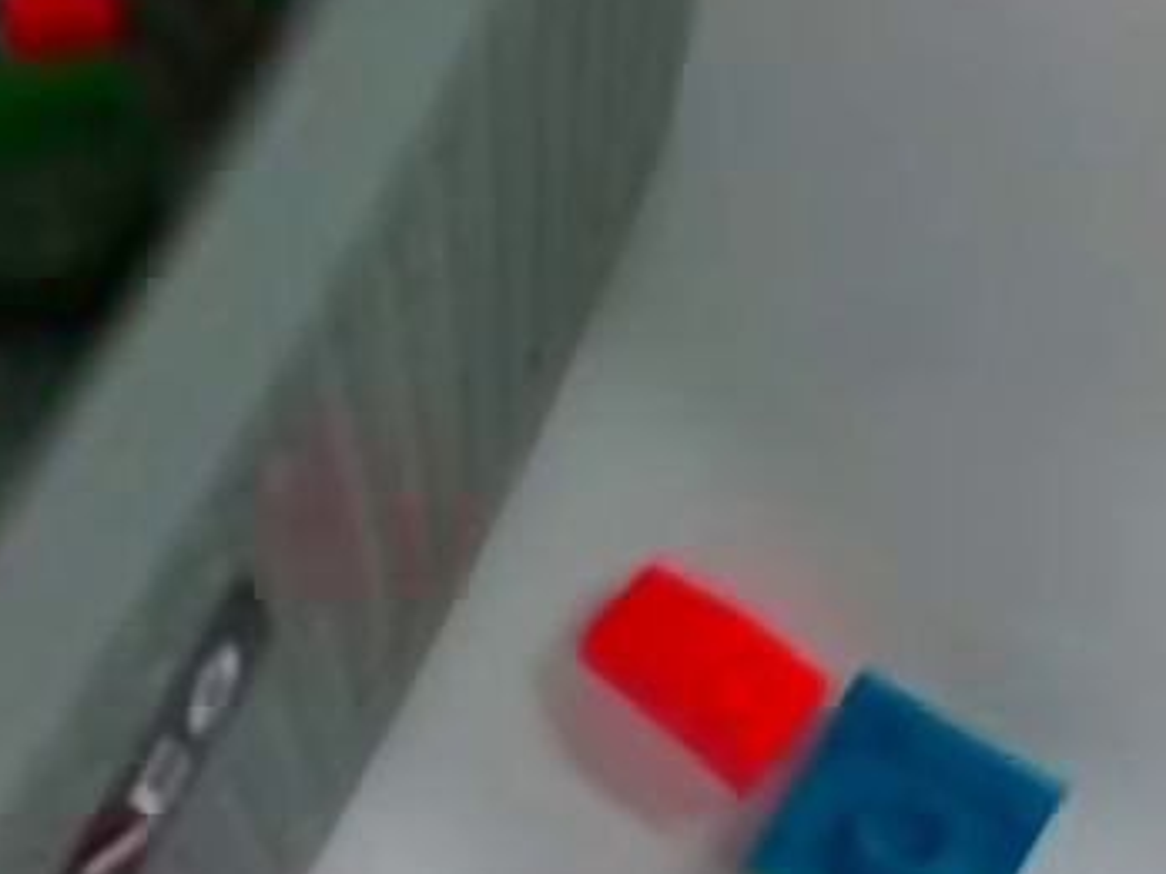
to get centred horizontally in the frame, the blue square brick seen at (x=896, y=845) needs to go left.
The side of the image the blue square brick seen at (x=896, y=845) must move toward to reach the red block seen at (x=675, y=647) is the left.
Considering only the image's vertical axis, the way the red block seen at (x=675, y=647) lies from the blue square brick seen at (x=896, y=845) is up.
